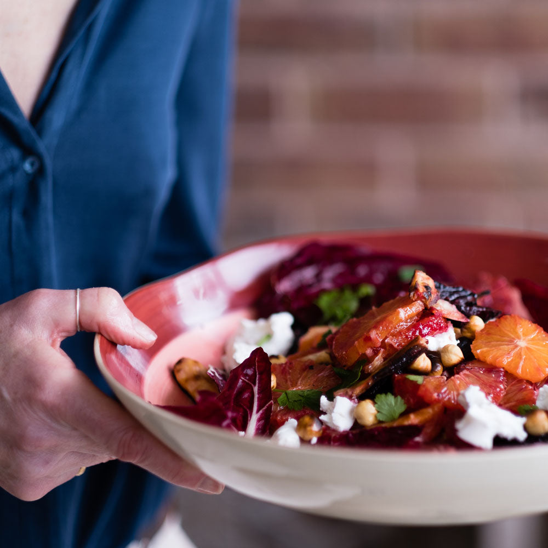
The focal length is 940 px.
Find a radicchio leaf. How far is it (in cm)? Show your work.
Location: (337, 274)
Opposite edges: (260, 297), (439, 264)
Size in the image = √((439 − 260)² + (297 − 264)²) = 182 px
Real size ≈ 11.2 cm
Distance = focal length × real size ÷ size in the image = 940 × 11.2 ÷ 182 = 57.8 cm
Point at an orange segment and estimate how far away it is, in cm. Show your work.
Location: (374, 329)
Opposite edges: (334, 353), (421, 301)
Size in the image = √((421 − 334)² + (353 − 301)²) = 101 px
Real size ≈ 4.8 cm
Distance = focal length × real size ÷ size in the image = 940 × 4.8 ÷ 101 = 44.7 cm
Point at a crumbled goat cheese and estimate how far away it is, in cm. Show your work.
Location: (260, 337)
Opposite edges: (221, 358), (292, 323)
Size in the image = √((292 − 221)² + (358 − 323)²) = 79 px
Real size ≈ 4.3 cm
Distance = focal length × real size ÷ size in the image = 940 × 4.3 ÷ 79 = 51.2 cm
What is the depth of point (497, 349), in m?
0.429
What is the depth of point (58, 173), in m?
0.568
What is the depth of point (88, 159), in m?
0.582
